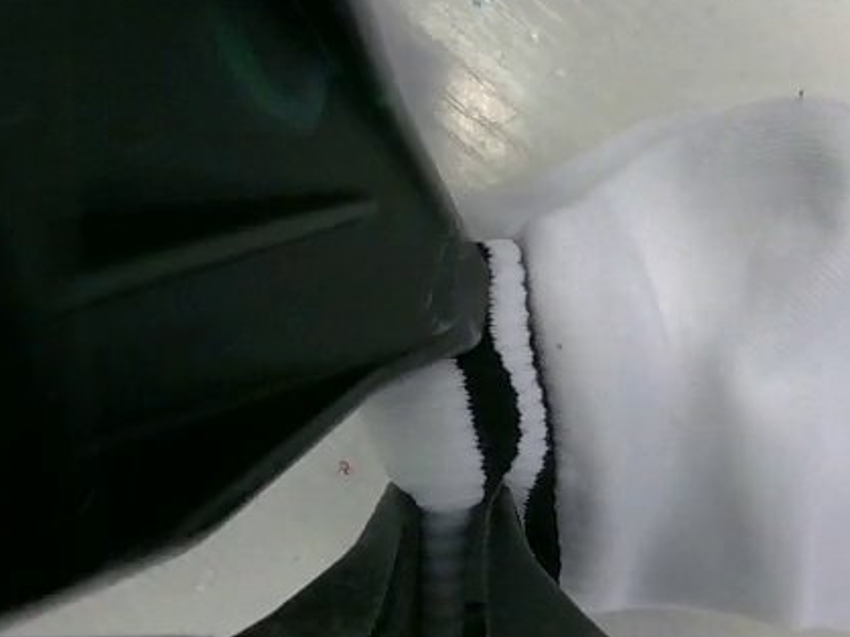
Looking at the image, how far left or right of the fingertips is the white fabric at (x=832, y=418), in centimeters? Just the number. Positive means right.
7.3
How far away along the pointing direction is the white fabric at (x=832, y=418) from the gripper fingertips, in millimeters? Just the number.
15
